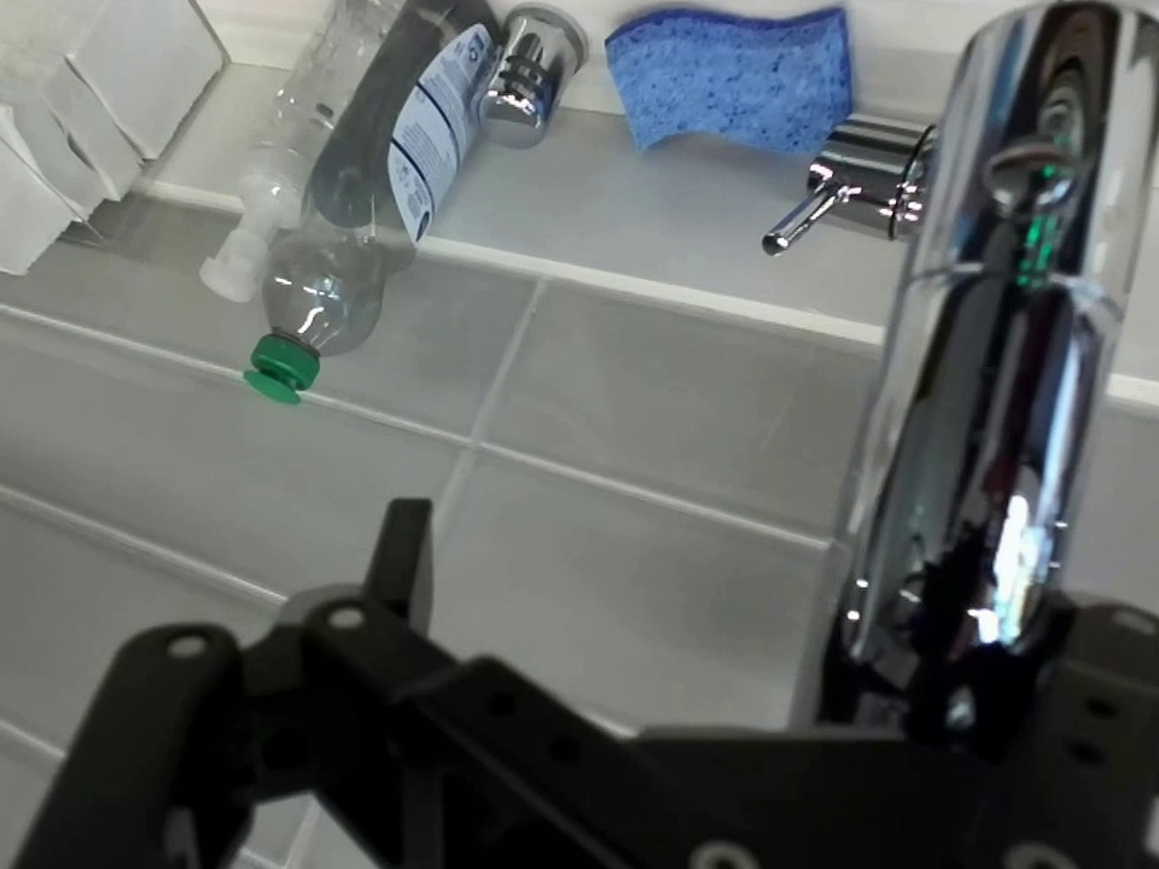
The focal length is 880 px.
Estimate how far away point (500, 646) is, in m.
0.40
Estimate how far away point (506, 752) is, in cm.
8.4
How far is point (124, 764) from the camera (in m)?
0.09
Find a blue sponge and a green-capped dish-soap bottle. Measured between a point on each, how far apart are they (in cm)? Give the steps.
Blue sponge: at (729, 80), depth ≈ 41.8 cm
Green-capped dish-soap bottle: at (366, 170), depth ≈ 41.1 cm
Difference across the image ≈ 17.6 cm
Depth difference = 41.8 − 41.1 = 0.7 cm
Total distance = √(difference across the image² + depth difference²) = √(17.6² + 0.7²) = 17.6 cm
